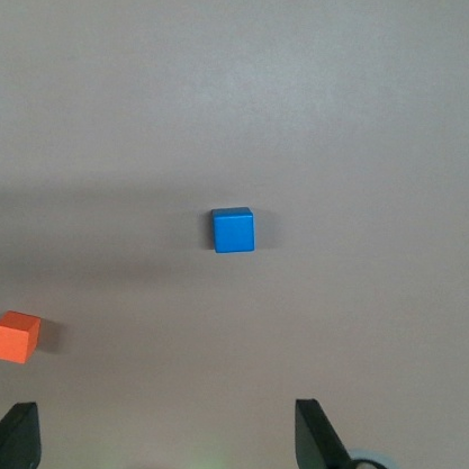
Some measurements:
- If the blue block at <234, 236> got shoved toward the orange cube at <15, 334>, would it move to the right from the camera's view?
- No
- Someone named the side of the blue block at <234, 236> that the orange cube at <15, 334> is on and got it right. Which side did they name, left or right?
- Left
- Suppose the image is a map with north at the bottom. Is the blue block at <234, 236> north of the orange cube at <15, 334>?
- No
